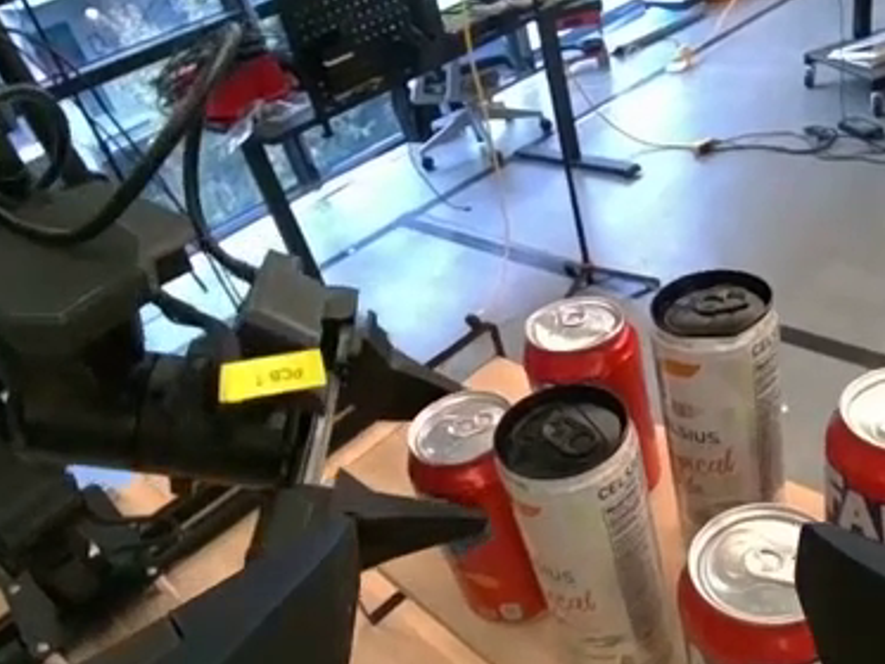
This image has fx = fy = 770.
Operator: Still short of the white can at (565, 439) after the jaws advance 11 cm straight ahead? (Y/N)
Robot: Y
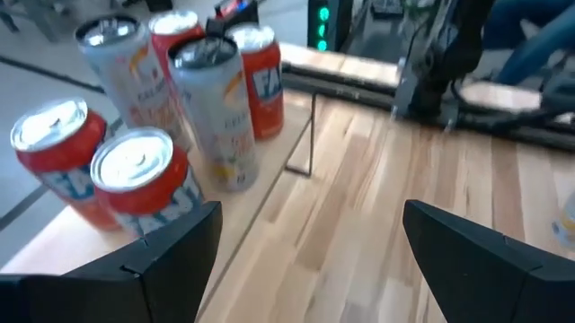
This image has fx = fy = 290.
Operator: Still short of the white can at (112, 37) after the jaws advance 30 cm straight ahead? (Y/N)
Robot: N
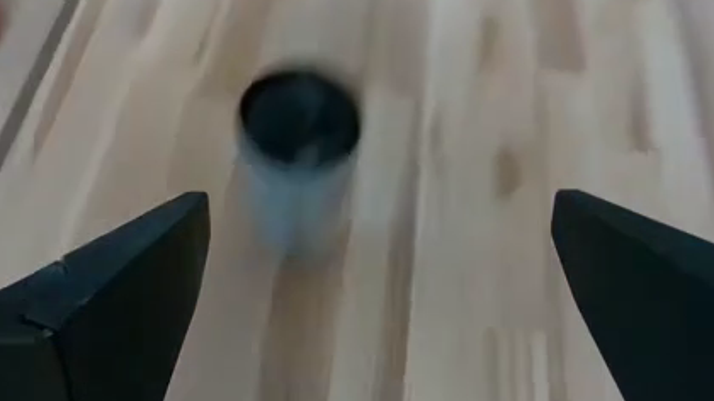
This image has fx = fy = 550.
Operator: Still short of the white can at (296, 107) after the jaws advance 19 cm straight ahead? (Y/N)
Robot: N
